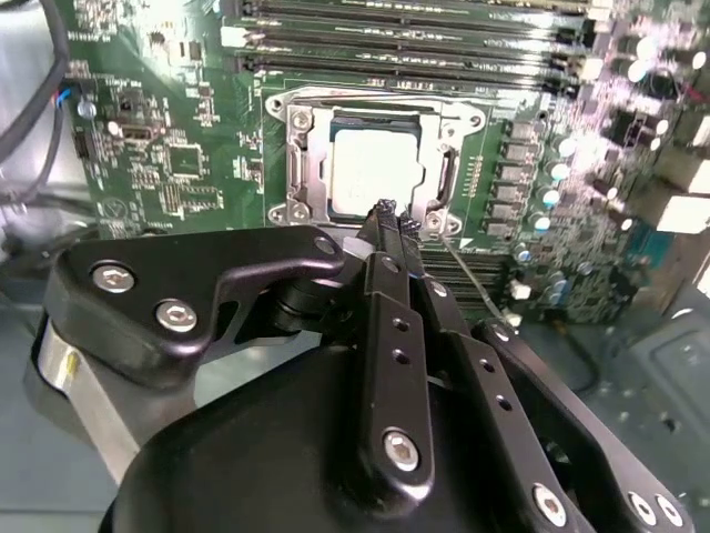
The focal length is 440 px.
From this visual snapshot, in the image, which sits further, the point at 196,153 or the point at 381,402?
the point at 196,153

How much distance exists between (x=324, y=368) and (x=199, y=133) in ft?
0.55

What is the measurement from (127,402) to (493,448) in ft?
0.19

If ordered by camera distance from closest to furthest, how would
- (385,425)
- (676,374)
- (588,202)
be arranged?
(385,425) < (676,374) < (588,202)

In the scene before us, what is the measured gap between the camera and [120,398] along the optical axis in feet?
0.22

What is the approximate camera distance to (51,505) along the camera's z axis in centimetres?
16.1

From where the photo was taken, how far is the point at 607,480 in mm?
79

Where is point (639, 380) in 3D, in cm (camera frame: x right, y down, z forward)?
(14.0, 5.7, 21.3)

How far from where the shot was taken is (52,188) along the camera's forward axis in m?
0.24

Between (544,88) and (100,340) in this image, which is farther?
(544,88)

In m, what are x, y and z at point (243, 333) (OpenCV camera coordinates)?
(-0.025, 0.016, 0.101)

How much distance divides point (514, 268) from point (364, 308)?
165mm

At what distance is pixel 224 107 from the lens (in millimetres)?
204

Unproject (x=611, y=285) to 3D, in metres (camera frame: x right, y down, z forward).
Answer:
(0.152, 0.013, 0.256)

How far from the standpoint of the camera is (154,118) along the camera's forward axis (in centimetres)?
20.5

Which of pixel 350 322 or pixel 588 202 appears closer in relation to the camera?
pixel 350 322

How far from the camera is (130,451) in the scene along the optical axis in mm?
63

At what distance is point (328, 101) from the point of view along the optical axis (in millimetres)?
200

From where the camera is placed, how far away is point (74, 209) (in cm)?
24.5

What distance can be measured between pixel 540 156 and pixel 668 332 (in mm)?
106

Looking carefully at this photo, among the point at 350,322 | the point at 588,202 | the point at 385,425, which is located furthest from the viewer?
the point at 588,202
